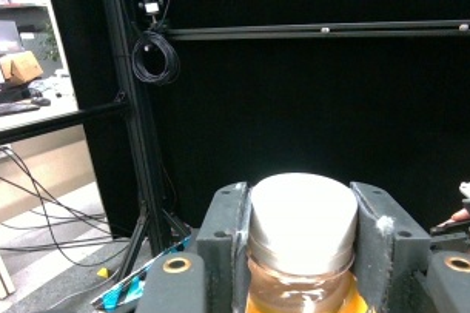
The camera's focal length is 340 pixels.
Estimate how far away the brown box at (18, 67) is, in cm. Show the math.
Physical size: about 18.2 cm
Edges: (3, 73), (38, 61)
Size in the image = sqrt((38 - 3)^2 + (73 - 61)^2) = 37 px
Depth = focal length * physical size / size in the image = 340 * 18.2 / 37 = 167.2 cm
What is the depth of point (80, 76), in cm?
117.6
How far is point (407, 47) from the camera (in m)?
0.978
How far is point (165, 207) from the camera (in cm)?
154.6
